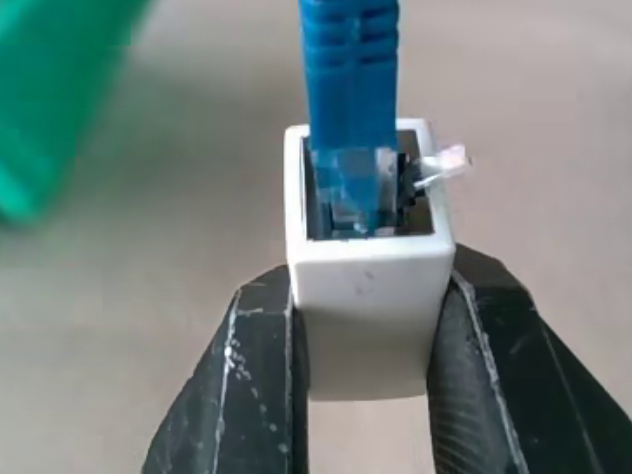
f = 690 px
Camera distance of the white coupler at (368, 283)?
A) 4.0 cm B) 15.3 cm C) 7.8 cm D) 30.1 cm
C) 7.8 cm
Which sits closer to the camera, the point at (51, 251) or the point at (204, 401), in this frame?
A) the point at (51, 251) B) the point at (204, 401)
B) the point at (204, 401)
distance camera the point at (363, 269)
A) 16.5 cm B) 7.6 cm
B) 7.6 cm
Work out how far the white coupler at (368, 283) is from the point at (13, 323).
A) 5.1 cm B) 8.7 cm
B) 8.7 cm
What's the distance from my viewpoint to the point at (470, 337)?
A) 3.7 cm B) 7.3 cm
B) 7.3 cm
Compute the depth of the point at (13, 323) in camera coordinates.
A) 13.3 cm B) 3.1 cm C) 27.7 cm D) 6.4 cm
A) 13.3 cm
How far are the point at (51, 251) and the point at (284, 311) from each other?
A) 22.9 cm B) 5.3 cm C) 14.1 cm D) 8.6 cm
D) 8.6 cm
